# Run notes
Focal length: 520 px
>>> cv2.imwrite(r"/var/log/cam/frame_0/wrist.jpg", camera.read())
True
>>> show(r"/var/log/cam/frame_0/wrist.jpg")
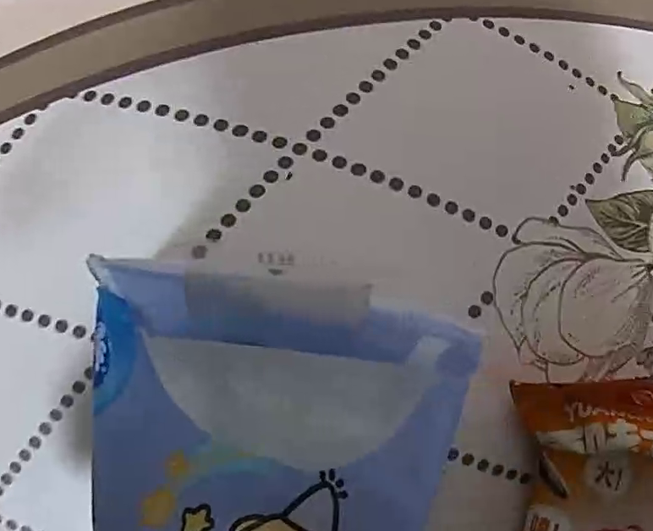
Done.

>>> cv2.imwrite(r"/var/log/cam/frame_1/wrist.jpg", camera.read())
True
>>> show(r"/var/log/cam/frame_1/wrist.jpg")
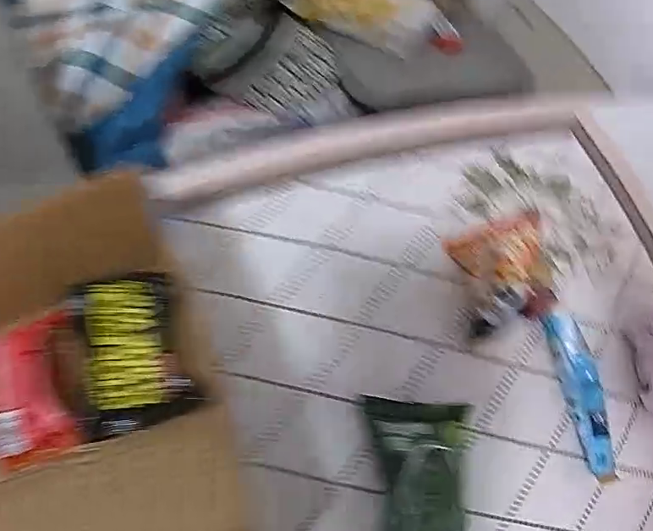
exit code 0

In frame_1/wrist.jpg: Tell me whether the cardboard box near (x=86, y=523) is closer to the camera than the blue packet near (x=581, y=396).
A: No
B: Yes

B: Yes

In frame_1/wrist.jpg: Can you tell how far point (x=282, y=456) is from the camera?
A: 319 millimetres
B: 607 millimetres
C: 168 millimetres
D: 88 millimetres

A: 319 millimetres

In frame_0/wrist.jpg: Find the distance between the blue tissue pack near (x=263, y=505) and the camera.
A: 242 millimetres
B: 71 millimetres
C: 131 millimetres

B: 71 millimetres

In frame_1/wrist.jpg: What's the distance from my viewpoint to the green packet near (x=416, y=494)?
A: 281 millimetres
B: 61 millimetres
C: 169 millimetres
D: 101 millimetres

A: 281 millimetres

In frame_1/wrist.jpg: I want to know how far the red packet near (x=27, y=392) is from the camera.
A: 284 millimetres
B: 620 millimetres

A: 284 millimetres

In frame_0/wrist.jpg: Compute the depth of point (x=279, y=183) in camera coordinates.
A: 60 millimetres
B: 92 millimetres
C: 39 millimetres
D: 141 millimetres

B: 92 millimetres

